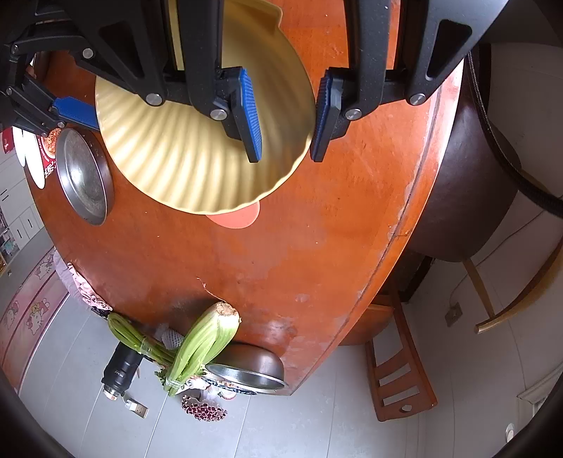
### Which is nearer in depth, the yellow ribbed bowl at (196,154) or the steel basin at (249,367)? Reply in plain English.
It's the yellow ribbed bowl.

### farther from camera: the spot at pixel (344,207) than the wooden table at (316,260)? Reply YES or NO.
NO

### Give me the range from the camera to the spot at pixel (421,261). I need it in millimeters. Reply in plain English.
The spot at pixel (421,261) sits about 1066 millimeters away.

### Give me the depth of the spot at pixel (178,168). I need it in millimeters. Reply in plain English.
140 millimeters, roughly.

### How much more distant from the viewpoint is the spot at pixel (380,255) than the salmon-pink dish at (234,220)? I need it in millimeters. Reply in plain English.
Estimated 33 millimeters.

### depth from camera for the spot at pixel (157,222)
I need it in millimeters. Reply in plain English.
Maybe 215 millimeters.

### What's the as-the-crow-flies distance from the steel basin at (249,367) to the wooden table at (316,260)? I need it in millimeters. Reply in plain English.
Straight line: 252 millimeters.

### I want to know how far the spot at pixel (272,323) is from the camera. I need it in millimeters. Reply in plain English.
That's 292 millimeters.

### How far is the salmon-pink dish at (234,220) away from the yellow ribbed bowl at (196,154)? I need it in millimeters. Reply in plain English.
Close to 56 millimeters.

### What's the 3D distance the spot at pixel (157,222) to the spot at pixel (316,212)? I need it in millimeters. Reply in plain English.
They're about 174 millimeters apart.

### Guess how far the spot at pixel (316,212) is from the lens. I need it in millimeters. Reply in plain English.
It's 177 millimeters away.

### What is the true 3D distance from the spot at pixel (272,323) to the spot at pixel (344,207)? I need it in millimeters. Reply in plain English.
approx 221 millimeters

